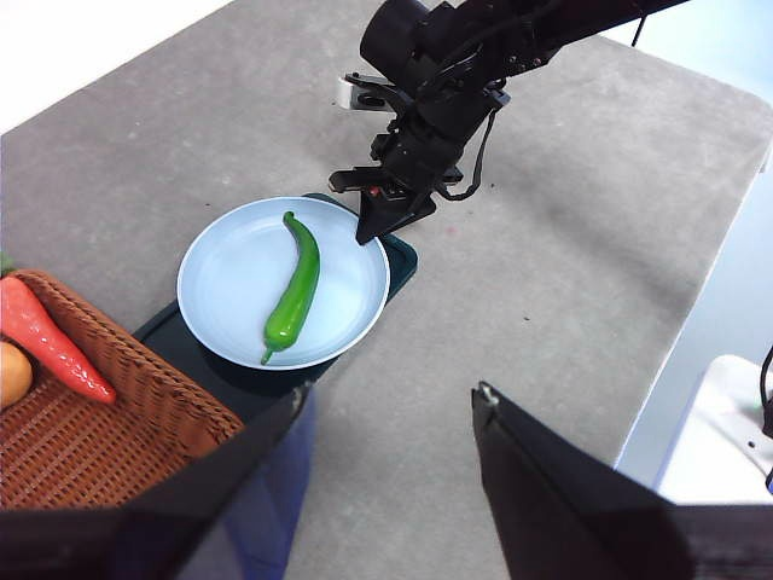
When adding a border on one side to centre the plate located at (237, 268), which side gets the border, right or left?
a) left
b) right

a

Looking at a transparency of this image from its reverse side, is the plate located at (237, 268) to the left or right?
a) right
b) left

a

